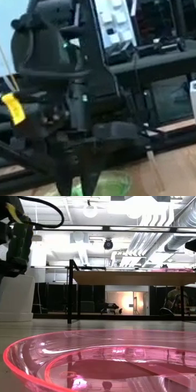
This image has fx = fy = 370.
<question>Need the camera-distance difference: the spot at [119, 68] minus the spot at [35, 65]. Reply in plain English.</question>
<answer>The offset in depth of the spot at [119, 68] relative to the spot at [35, 65] is 59.8 cm.</answer>
<question>Give the depth of the spot at [163, 142] relative to the camera. Reply in plain English.</question>
<answer>The camera sees the spot at [163, 142] at a depth of 75.9 cm.</answer>
<question>hey which is further back, the spot at [2, 44] or the spot at [132, 169]
Reply in plain English.</question>
<answer>Between the spot at [2, 44] and the spot at [132, 169], the more distant from the lens is the spot at [2, 44].</answer>
<question>For this image, determine the depth of the spot at [175, 129]. Reply in plain English.</question>
<answer>Along the camera's viewing axis, the spot at [175, 129] is 78.9 cm out.</answer>
<question>How far from the camera would you say the spot at [20, 72] is? Reply in plain English.</question>
<answer>The range from the camera to the spot at [20, 72] is 48.4 cm.</answer>
